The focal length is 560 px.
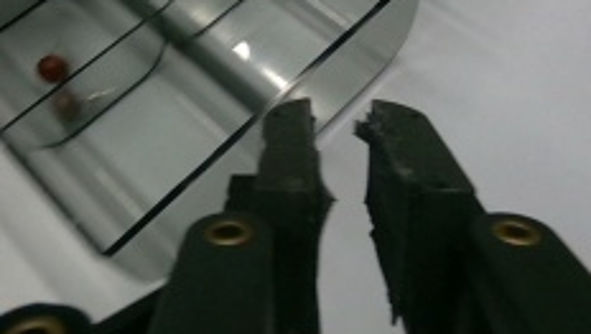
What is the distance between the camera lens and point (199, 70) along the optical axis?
19.9cm

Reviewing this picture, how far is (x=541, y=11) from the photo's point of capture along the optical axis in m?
0.207

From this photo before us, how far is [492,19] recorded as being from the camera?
207mm

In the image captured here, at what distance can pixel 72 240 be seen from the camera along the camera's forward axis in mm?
175

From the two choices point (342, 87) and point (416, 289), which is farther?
point (342, 87)

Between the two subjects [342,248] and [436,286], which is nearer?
[436,286]

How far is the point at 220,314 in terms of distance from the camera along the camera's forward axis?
0.193 feet

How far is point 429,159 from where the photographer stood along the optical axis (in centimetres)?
8.4

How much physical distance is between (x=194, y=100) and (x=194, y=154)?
0.021 meters

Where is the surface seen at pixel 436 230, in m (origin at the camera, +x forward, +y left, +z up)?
(0.076, -0.019, -0.009)

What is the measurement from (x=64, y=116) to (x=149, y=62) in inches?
1.36

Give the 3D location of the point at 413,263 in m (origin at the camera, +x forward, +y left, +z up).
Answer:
(0.078, -0.016, -0.013)

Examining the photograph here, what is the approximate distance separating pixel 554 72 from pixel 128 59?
0.504 ft

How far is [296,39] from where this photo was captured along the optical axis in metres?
0.204

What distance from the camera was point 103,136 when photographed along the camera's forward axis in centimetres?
18.9

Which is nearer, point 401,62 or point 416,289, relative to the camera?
point 416,289

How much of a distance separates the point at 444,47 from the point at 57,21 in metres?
0.148

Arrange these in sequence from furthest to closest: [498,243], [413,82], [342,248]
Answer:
[413,82]
[342,248]
[498,243]

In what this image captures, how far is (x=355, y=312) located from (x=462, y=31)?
11.1 centimetres

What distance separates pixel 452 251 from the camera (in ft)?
0.252

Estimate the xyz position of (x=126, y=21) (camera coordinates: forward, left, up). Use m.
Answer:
(0.208, 0.065, 0.056)

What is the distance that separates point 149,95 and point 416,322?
14.3 centimetres

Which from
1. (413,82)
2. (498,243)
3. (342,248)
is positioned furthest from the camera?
(413,82)
